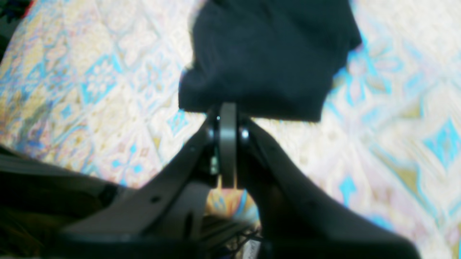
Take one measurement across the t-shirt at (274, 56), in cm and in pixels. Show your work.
Physical span ≈ 18.7 cm
Edge pixels: (194, 52), (346, 61)
Span in pixels = sqrt((346 - 194)^2 + (61 - 52)^2) = 152 px
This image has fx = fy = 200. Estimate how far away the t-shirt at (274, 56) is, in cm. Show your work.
Distance = focal length * physical span / span in pixels = 200 * 18.7 / 152 = 24.6 cm
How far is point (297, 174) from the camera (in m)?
0.068
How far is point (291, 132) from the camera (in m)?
0.200
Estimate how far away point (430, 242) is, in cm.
14.1
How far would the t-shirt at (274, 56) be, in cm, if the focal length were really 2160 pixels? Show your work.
Distance = focal length * physical span / span in pixels = 2160 * 18.7 / 152 = 265.7 cm
